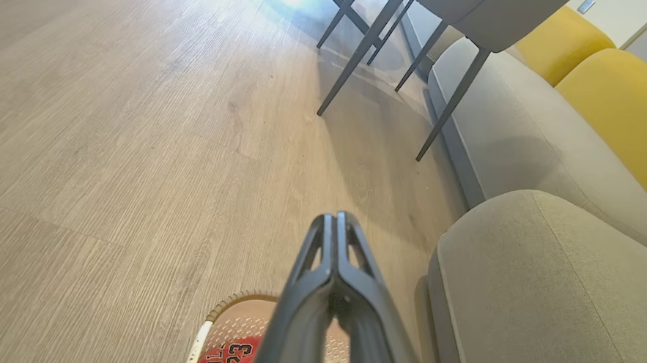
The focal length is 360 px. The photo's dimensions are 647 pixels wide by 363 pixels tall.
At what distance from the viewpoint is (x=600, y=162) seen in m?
1.016

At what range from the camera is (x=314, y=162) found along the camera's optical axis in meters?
0.939

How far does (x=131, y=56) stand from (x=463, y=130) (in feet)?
3.501

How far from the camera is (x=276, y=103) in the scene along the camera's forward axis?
1.040 metres

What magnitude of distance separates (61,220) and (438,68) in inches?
63.04

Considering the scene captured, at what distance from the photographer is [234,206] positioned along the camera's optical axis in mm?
721

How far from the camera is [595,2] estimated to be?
2.191 metres

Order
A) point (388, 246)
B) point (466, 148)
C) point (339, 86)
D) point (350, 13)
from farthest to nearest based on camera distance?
point (350, 13) > point (466, 148) > point (339, 86) > point (388, 246)

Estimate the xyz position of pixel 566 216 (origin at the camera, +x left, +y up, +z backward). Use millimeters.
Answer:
(-418, -61, -586)

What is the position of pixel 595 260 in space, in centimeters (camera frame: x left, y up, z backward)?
(-41.4, -12.2, -51.4)

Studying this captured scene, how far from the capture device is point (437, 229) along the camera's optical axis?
1.003m

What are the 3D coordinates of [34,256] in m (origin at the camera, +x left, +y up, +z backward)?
(0.391, -0.102, -0.496)

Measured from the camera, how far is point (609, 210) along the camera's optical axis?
80.9 centimetres

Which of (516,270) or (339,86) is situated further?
(339,86)

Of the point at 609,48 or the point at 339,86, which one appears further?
the point at 609,48

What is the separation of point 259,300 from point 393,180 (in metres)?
0.700

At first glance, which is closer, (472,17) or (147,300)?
(147,300)

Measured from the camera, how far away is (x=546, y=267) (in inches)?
20.60

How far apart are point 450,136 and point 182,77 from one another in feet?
3.161

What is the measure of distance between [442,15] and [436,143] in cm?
56.7

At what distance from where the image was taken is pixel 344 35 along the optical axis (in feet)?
5.541

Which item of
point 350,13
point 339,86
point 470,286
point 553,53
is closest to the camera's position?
point 470,286

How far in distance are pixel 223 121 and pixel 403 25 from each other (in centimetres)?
180.8
